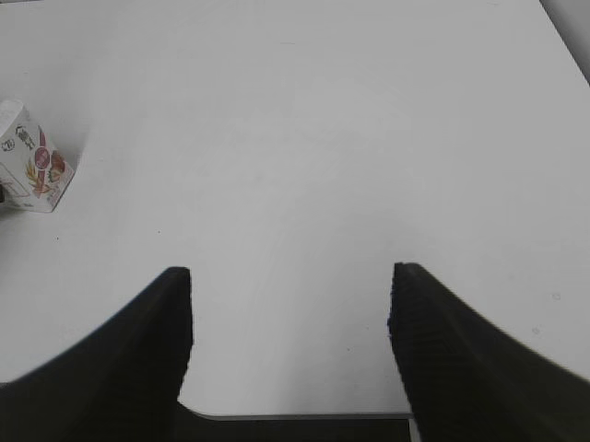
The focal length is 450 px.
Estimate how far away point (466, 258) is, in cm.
36.4
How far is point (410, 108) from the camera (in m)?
0.471
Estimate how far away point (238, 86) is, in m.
0.511
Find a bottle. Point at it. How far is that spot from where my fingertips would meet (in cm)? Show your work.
Where the fingertips would meet: pixel (292, 299), depth ≈ 12.1 cm
Bottle: pixel (32, 169), depth ≈ 38.8 cm
Forward = object depth - fingertip depth = 38.8 - 12.1 = 26.7 cm
Right of the fingertips ≈ -22.4 cm
Down from the fingertips ≈ -5.5 cm
Distance = √(forward² + right² + down²) = √(26.7² + (-22.4)² + (-5.5)²) = 35.3 cm
